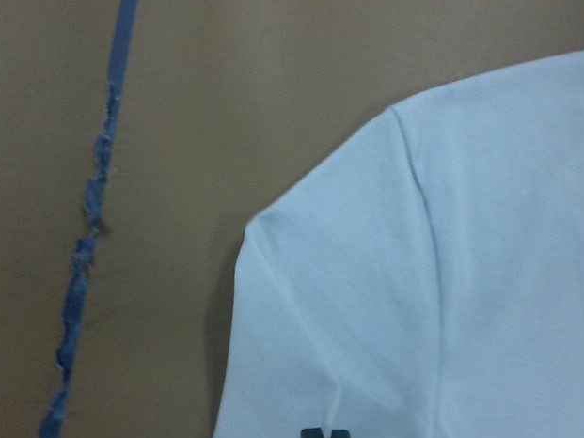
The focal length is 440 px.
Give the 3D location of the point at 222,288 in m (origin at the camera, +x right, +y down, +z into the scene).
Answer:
(-0.035, 0.035, 0.222)

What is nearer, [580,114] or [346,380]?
[346,380]

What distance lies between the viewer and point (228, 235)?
229 millimetres

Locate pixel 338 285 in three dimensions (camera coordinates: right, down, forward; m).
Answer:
(0.023, 0.034, 0.221)

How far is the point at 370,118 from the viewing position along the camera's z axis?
9.88 inches

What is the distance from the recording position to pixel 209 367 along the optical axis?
0.699ft

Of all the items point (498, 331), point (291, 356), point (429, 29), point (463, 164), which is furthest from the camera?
point (429, 29)

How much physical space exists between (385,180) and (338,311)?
76 mm

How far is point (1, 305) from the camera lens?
21.4 centimetres

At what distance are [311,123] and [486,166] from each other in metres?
0.10

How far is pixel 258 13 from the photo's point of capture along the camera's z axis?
0.26 m

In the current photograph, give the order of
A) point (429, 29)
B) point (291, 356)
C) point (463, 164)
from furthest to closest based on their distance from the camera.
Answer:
point (429, 29)
point (463, 164)
point (291, 356)

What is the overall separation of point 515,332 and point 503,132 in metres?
0.11

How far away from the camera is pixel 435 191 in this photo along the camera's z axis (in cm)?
24.2

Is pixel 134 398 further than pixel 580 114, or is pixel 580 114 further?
pixel 580 114

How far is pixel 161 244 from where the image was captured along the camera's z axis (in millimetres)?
226

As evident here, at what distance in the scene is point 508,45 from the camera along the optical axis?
26.9 cm

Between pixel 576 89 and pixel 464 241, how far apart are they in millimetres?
124

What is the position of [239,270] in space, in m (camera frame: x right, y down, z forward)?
(-0.026, 0.025, 0.215)

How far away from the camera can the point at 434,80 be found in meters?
0.26

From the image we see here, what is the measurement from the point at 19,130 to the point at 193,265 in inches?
4.78

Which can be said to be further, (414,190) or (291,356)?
(414,190)

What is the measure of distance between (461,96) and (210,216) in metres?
0.16
